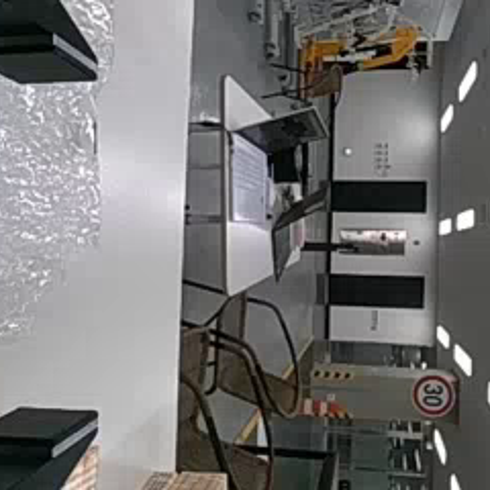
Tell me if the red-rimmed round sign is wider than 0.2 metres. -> yes
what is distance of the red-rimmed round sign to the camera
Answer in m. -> ~4.63 metres
